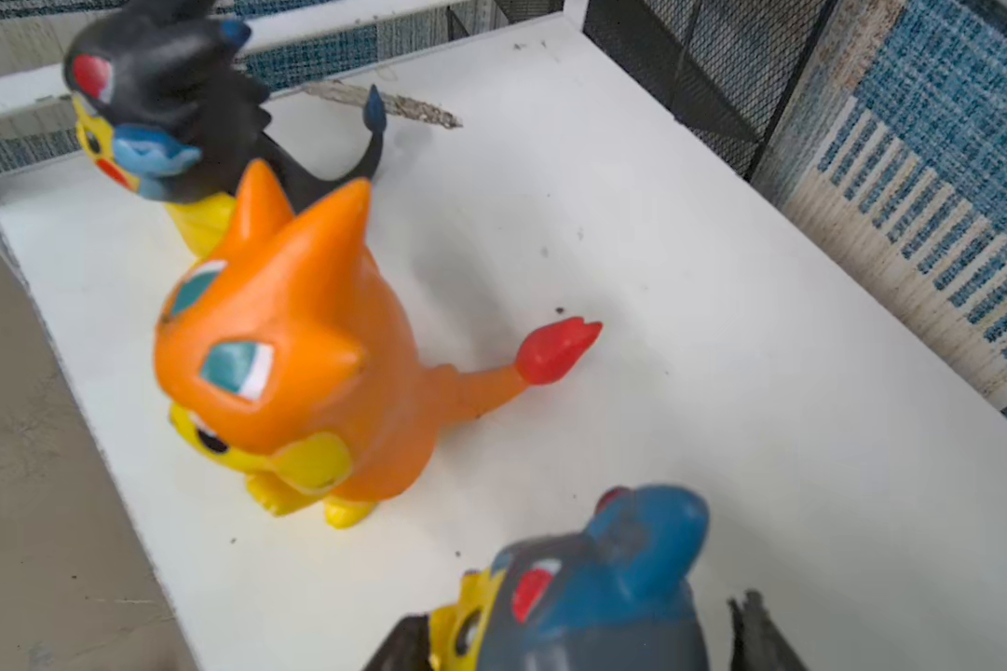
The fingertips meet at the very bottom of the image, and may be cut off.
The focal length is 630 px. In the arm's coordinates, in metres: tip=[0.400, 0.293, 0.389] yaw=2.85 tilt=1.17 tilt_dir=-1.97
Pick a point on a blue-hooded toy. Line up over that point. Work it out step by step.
Blue-hooded toy: at (596, 664)
Spot straight below the gripper: (575, 657)
Error right in the picture: about -0.002 m
Error up in the picture: about -0.006 m
Picture right, in the arm's axes = (cos(yaw), sin(yaw)) = (cos(2.85), sin(2.85)) = (-0.958, 0.287)
Picture up, in the arm's axes = (-sin(yaw), cos(yaw)) = (-0.287, -0.958)
Move = error right * picture right + error up * picture up = -0.002 * (-0.958, 0.287) + (-0.006) * (-0.287, -0.958) = (0.004, 0.005) m
Goal = tip + move = (0.400, 0.293) + (0.004, 0.005) = (0.404, 0.298) m
Distance to move = sqrt(0.004^2 + 0.005^2) = 0.006 m
Lined up before the move (within 0.02 m)? 0.006 < 0.02, so yes
